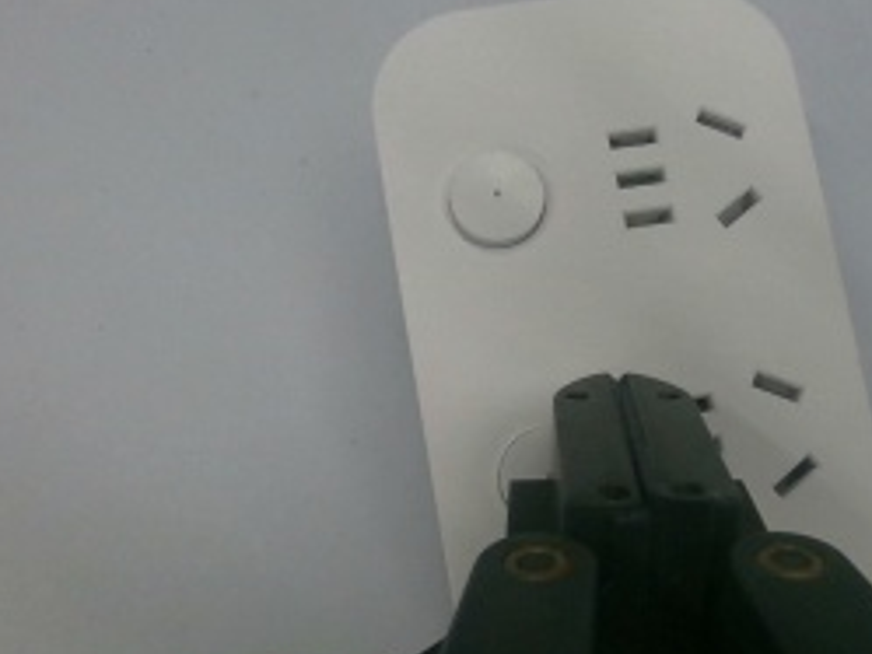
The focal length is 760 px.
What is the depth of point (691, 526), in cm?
7.2
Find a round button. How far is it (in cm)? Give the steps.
Pixel: (495, 197)
Endpoints: (450, 199), (544, 199)
Size in pixels = 544 - 450 = 94 px
Physical size ~ 1.4 cm
Distance = focal length * physical size / size in pixels = 760 * 1.4 / 94 = 11.3 cm
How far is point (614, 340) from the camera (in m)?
0.111
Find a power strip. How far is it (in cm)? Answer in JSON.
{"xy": [579, 271], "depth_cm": 11.2}
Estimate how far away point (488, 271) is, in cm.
11.1
